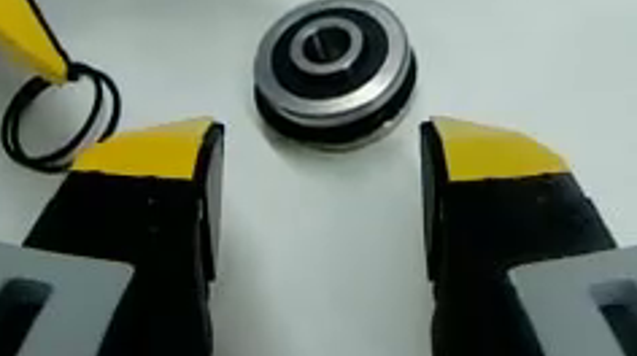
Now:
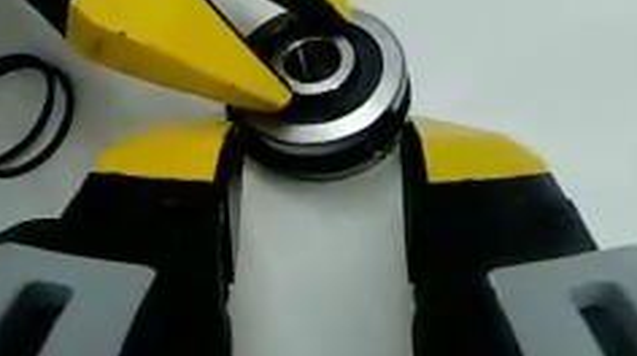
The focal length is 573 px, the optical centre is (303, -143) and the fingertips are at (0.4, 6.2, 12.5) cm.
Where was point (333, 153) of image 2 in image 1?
[343, 124]
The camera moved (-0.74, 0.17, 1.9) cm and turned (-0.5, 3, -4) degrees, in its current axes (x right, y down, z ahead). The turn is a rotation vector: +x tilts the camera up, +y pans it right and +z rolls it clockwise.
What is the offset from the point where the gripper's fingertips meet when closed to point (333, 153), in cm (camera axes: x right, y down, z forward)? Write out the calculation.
Match in image 1: (343, 124)
Lens distortion: large, but it mostly cancels out here
With the camera's turn undone = (343, 124) rotated by (0.5, -3, 4) degrees = (294, 119)
Shift in x = 294 - 333 = -39 px
Pixels from centre = 294 - 303 = -9 px
Depth = (focal length × move right - pixels from centre × move ahead) / shift = (573 × (-0.74) - (-9) × 1.9) / (-39) = (-424.02 - (-17.1)) / (-39) = -406.92 / (-39) = 10.4 cm
Right of the camera ≈ 0.6 cm
Down from the camera ≈ 5.9 cm
From the fingertips = (right, down, depth) - fingertips = (0.6, 5.9, 10.4) - (0.4, 6.2, 12.5) = (0.2, -0.3, -2.1) cm
Between the fingers? yes
